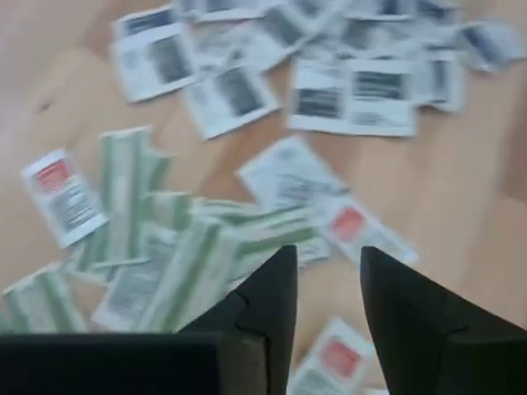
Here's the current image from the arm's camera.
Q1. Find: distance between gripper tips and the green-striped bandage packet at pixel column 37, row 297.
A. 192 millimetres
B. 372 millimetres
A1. A

